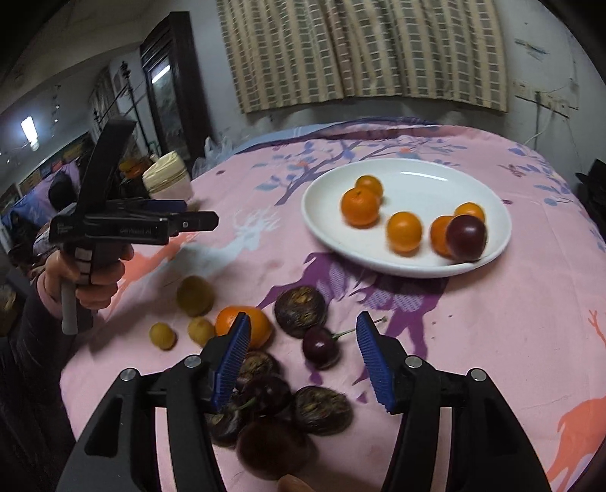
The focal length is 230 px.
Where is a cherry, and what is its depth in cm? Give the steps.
Position in the image: (320, 347)
Edges: (305, 332), (340, 351)
Size in the image = √((340 - 305)² + (351 - 332)²) = 40 px
True size ≈ 2.7 cm
Distance = focal length · true size / size in the image = 230 · 2.7 / 40 = 15.5 cm
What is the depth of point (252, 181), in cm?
45.2
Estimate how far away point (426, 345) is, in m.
0.148
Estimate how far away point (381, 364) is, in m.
0.078
